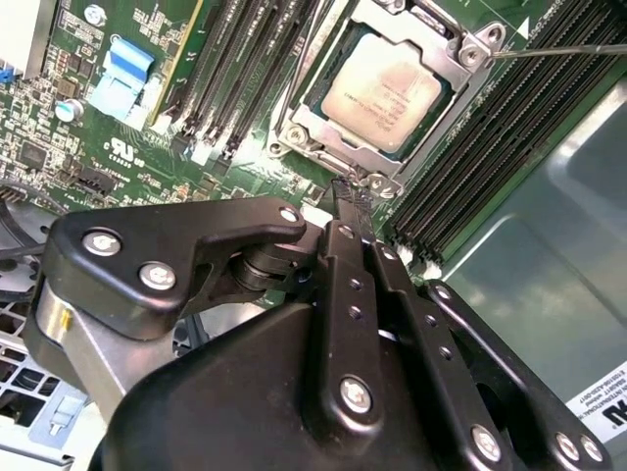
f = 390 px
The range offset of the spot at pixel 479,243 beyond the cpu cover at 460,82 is 4 centimeters.
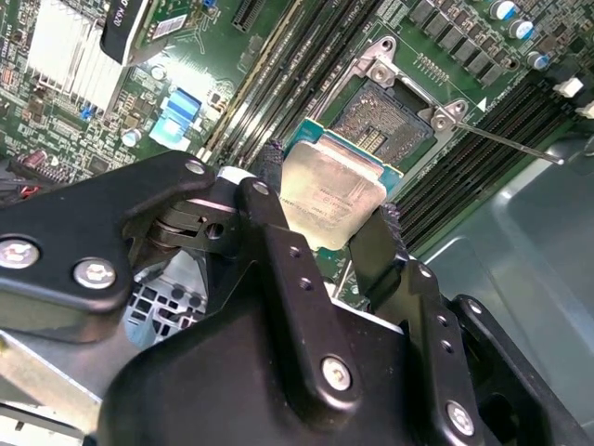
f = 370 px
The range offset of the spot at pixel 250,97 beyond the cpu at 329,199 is 6 centimeters.
